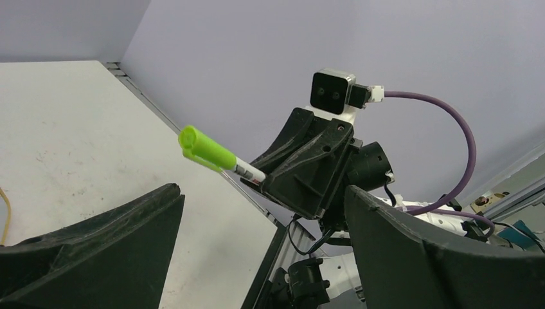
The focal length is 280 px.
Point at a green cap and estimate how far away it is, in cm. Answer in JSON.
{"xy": [203, 150], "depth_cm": 13.6}
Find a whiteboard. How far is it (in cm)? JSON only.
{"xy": [91, 151], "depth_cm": 56.6}
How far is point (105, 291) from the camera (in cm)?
8.2
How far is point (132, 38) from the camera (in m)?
0.832
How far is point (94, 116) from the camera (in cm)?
63.5
